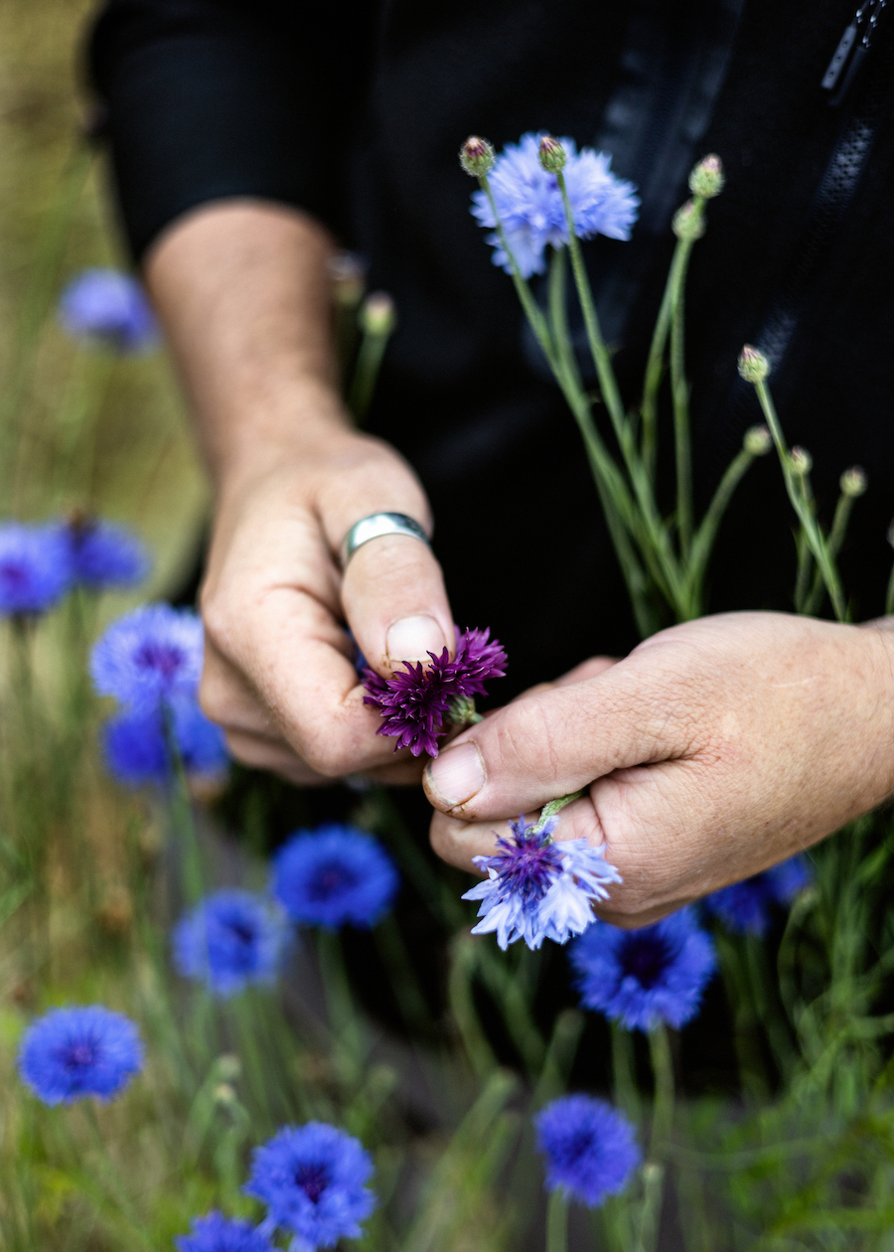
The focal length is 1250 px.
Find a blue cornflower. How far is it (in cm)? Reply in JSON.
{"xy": [544, 202], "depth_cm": 33.2}
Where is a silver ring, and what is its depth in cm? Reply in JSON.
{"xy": [378, 531], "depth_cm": 34.7}
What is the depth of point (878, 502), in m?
0.384
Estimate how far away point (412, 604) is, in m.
0.325
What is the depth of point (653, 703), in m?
0.305
